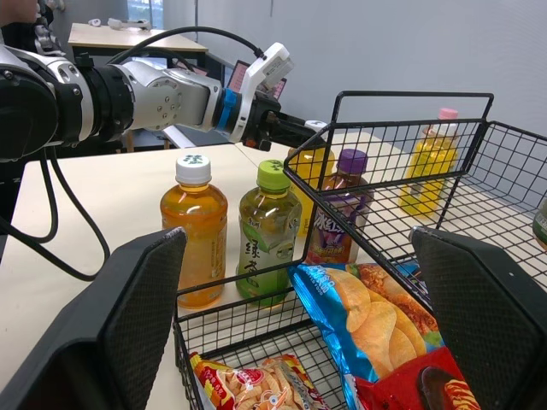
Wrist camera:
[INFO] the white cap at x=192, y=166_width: 28 mm
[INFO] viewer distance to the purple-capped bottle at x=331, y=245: 362 mm
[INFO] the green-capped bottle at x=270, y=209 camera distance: 297 mm
